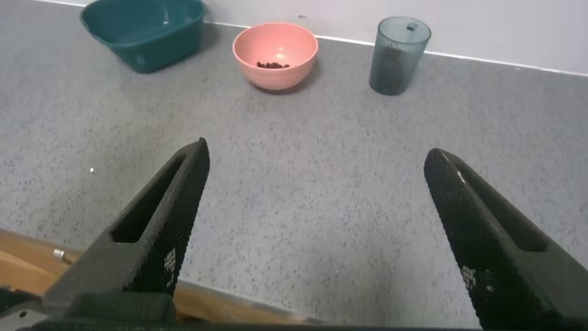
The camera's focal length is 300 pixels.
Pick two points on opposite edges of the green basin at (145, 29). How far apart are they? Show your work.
True size ≈ 20.7 cm
Edge pixels: (94, 36), (201, 36)
Size in pixels = 201 - 94 = 107 px
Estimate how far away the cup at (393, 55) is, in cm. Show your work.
True size ≈ 7.6 cm
Edge pixels: (373, 51), (419, 60)
Size in pixels = √((419 - 373)² + (60 - 51)²) = 47 px
Distance = focal length · true size / size in pixels = 300 · 7.6 / 47 = 48.5 cm
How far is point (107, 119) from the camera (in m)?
0.514
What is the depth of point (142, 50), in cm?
52.9
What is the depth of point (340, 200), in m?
0.415
